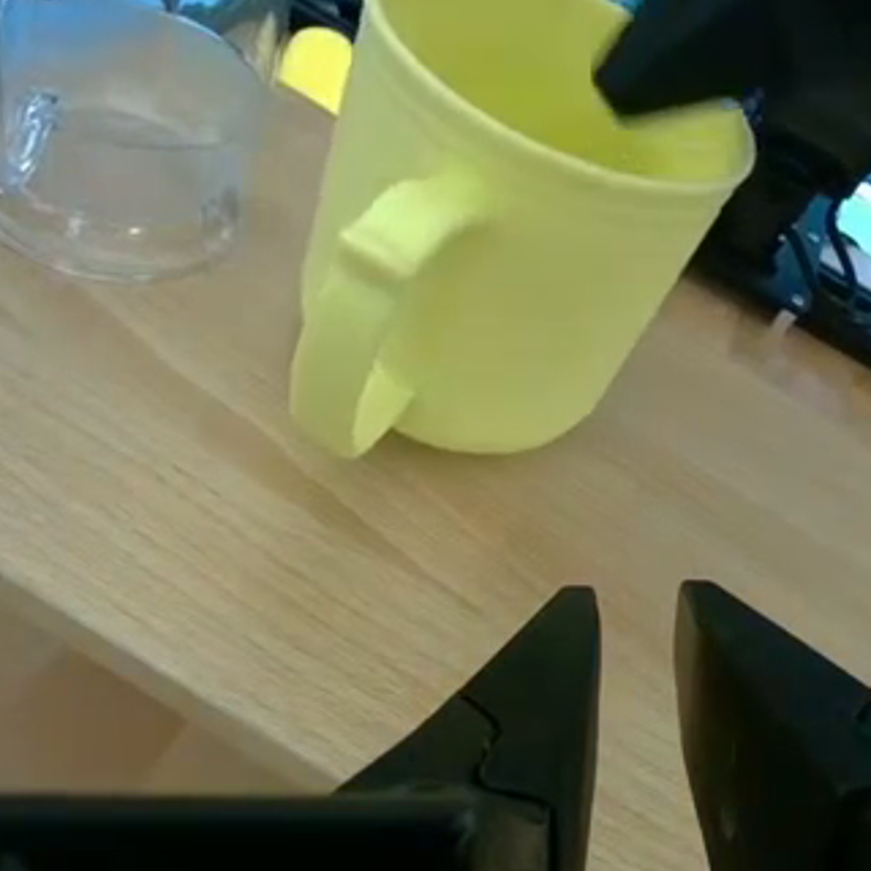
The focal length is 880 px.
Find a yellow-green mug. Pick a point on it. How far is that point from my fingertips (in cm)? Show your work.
Where the fingertips would meet: at (636, 633), depth ≈ 11.0 cm
Yellow-green mug: at (513, 210), depth ≈ 16.0 cm
Ahead = object depth - fingertip depth = 16.0 - 11.0 = 5.0 cm
Right of the fingertips ≈ -1.8 cm
Down from the fingertips ≈ -6.8 cm
Distance = sqrt(ahead^2 + right^2 + down^2) = sqrt(5.0^2 + (-1.8)^2 + (-6.8)^2) = 8.6 cm
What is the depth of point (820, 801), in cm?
6.2
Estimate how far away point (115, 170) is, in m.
0.202
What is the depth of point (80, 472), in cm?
17.9
